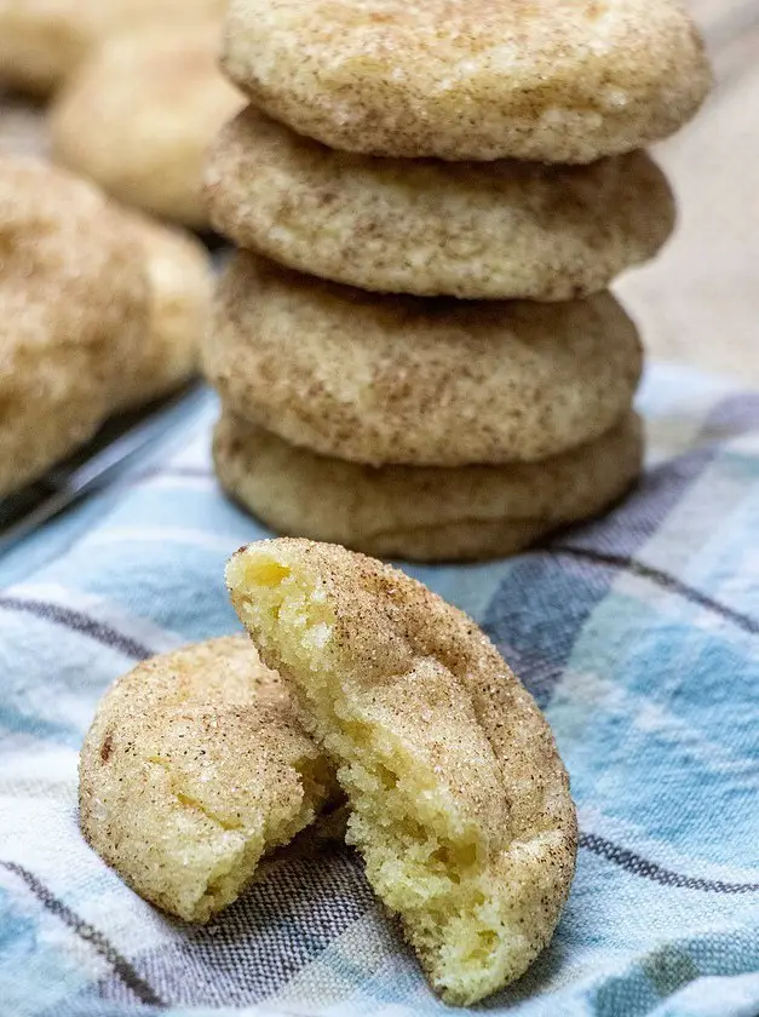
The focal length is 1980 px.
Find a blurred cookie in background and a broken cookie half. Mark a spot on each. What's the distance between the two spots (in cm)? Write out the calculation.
Blurred cookie in background: at (145, 119), depth ≈ 45.9 cm
Broken cookie half: at (423, 753), depth ≈ 24.0 cm
Offset across the image ≈ 13.4 cm
Depth offset = 45.9 − 24.0 = 21.9 cm
Distance = √(offset across the image² + depth offset²) = √(13.4² + 21.9²) = 25.7 cm
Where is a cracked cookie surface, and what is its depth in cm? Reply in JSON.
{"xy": [418, 368], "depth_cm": 29.1}
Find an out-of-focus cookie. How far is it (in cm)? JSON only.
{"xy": [435, 216], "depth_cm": 28.3}
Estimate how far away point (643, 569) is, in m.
0.303
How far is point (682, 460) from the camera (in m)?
0.331
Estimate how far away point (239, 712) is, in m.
0.255
